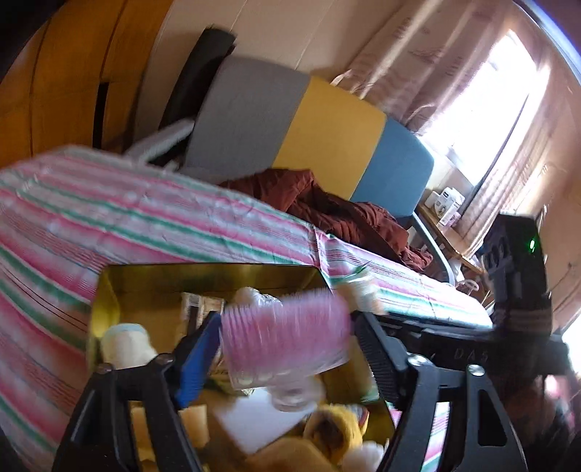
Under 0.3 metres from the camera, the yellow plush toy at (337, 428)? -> Yes.
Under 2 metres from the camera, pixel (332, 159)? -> Yes.
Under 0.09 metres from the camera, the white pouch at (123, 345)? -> No.
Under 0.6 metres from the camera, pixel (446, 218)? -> No.
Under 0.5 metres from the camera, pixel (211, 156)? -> No.
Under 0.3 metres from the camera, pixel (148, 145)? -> No.
